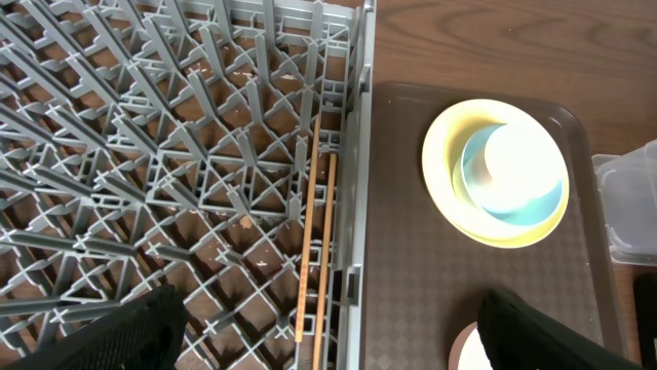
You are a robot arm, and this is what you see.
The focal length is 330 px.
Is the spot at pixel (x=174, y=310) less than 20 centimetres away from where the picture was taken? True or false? true
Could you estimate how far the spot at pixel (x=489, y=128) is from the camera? The depth of the spot at pixel (x=489, y=128) is 36.8 centimetres.
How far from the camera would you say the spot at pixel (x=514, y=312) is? From where the picture was taken, the spot at pixel (x=514, y=312) is about 7.9 centimetres away.
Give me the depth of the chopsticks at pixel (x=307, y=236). The chopsticks at pixel (x=307, y=236) lies at roughly 34.2 centimetres from the camera.
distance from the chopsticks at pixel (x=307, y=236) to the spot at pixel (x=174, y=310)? The chopsticks at pixel (x=307, y=236) and the spot at pixel (x=174, y=310) sit about 24.9 centimetres from each other.
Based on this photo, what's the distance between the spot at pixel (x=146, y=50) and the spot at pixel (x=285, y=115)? The direct distance between the spot at pixel (x=146, y=50) and the spot at pixel (x=285, y=115) works out to 18.1 centimetres.
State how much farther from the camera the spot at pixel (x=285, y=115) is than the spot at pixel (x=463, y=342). The depth of the spot at pixel (x=285, y=115) exceeds that of the spot at pixel (x=463, y=342) by 5.4 centimetres.
